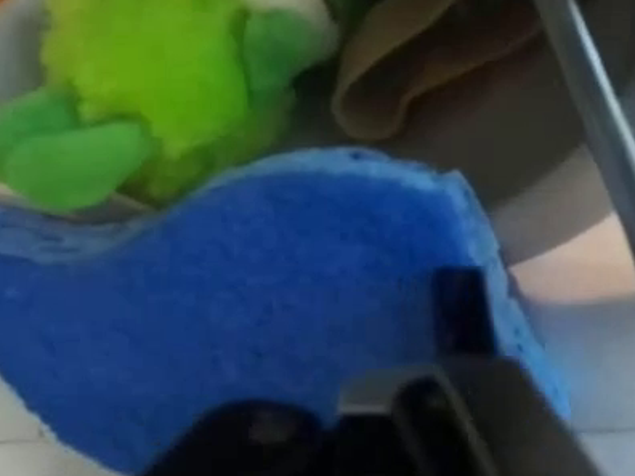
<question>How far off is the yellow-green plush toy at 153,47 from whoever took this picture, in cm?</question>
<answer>19.4 cm.</answer>
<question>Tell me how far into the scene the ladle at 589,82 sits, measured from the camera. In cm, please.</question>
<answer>14.4 cm.</answer>
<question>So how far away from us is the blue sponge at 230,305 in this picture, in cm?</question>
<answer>19.4 cm.</answer>
